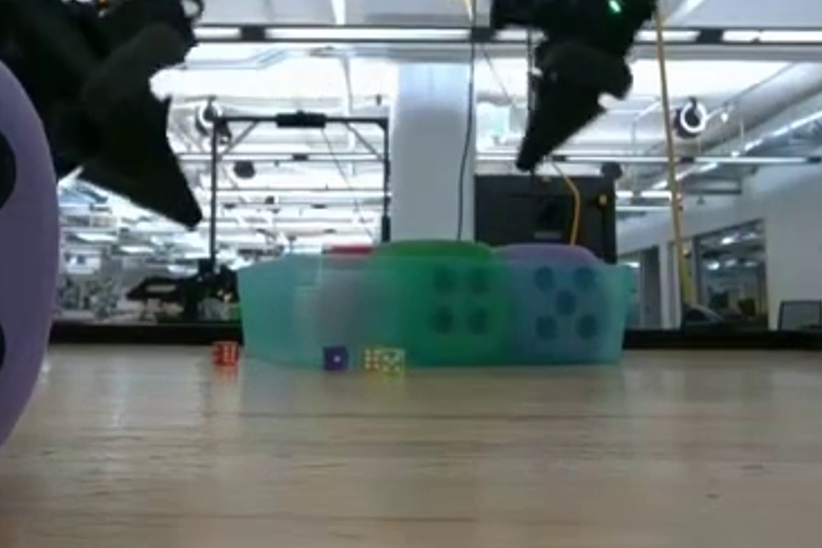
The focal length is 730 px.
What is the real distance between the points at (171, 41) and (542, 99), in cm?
28.3
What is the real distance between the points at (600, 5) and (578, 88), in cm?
6.2
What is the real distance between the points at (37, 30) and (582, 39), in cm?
32.8
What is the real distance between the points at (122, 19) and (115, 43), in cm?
8.3
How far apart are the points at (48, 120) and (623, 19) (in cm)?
39.1
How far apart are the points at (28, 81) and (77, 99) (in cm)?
6.9
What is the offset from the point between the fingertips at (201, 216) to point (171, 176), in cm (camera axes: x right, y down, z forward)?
-1.4, -2.4, -1.8
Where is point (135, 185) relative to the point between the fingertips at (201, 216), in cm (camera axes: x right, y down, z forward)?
-3.3, -1.8, -2.8
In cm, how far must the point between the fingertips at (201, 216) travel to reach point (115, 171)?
6.1
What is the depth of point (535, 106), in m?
0.541
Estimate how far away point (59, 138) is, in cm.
48.2
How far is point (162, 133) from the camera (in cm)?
43.9
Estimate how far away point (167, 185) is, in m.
0.443
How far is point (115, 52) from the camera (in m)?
0.359
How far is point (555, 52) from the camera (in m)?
0.471
